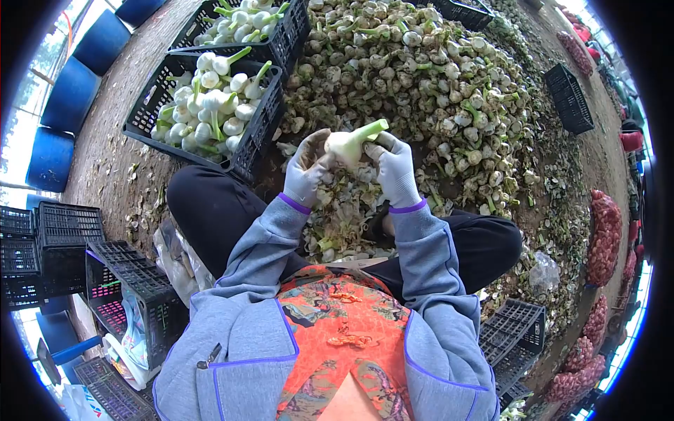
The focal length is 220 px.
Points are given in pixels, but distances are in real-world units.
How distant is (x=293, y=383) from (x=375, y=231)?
0.61 meters

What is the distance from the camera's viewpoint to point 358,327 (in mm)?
233

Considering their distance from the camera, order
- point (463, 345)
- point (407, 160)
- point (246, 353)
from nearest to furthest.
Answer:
point (246, 353), point (463, 345), point (407, 160)

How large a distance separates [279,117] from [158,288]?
2.359 feet

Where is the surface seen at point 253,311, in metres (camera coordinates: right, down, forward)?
(-0.092, 0.126, 0.237)

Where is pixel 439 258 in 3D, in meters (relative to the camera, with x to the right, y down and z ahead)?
(0.188, 0.080, 0.323)

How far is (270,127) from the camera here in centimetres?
65.4

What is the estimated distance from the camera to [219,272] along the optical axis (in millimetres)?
391

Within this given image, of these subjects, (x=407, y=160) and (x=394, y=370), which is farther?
(x=407, y=160)

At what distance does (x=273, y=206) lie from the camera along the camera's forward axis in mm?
353

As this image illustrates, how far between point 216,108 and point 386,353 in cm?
58.8

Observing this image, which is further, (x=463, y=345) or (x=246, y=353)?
(x=463, y=345)

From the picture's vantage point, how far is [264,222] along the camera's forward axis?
0.34 m

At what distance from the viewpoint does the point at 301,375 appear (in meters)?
0.16

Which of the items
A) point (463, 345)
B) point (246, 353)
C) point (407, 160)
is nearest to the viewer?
point (246, 353)

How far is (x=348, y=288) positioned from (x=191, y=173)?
1.132ft

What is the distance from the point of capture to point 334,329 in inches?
9.15

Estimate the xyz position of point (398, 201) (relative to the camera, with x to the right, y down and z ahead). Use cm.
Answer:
(11.5, -1.4, 33.8)

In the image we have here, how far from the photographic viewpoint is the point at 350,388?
0.15 meters

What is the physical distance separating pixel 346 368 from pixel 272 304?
12.6 centimetres

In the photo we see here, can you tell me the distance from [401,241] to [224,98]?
0.50 meters

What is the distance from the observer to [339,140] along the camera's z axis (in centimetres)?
34.5
